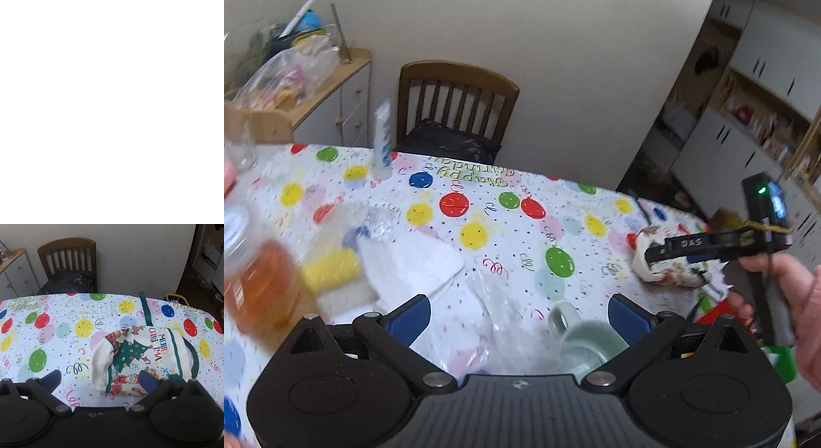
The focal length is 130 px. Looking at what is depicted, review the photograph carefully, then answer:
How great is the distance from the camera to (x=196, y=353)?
0.733 feet

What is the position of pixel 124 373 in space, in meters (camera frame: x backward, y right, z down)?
(-0.216, 0.021, 0.064)

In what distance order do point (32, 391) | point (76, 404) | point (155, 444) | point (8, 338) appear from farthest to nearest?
point (8, 338) → point (76, 404) → point (32, 391) → point (155, 444)

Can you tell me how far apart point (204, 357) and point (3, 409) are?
1.114 ft

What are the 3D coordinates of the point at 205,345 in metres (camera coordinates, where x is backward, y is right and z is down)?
(-0.259, 0.235, 0.020)

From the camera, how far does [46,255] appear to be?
744 millimetres

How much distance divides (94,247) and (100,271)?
0.275 meters

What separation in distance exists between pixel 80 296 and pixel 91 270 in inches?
25.00

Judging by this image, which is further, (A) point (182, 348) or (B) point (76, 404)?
(A) point (182, 348)

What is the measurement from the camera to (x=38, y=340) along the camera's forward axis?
25.4 centimetres

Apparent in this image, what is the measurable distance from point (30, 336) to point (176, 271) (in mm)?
1121

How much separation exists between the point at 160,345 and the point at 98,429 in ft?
0.668

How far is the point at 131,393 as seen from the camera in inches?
6.88

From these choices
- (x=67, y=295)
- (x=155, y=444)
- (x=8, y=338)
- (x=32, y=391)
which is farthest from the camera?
(x=67, y=295)

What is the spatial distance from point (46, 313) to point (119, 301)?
19.1cm

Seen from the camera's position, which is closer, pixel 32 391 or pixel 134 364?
pixel 32 391

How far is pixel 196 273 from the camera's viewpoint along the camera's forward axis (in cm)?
193.7

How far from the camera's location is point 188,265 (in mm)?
2103

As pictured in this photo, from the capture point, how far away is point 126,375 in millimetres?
211

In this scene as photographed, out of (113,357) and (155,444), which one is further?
(113,357)

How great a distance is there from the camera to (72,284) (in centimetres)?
75.7

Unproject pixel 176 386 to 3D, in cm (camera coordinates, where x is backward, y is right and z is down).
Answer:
(-8.2, 4.9, 3.7)

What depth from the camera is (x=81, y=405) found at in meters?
0.189
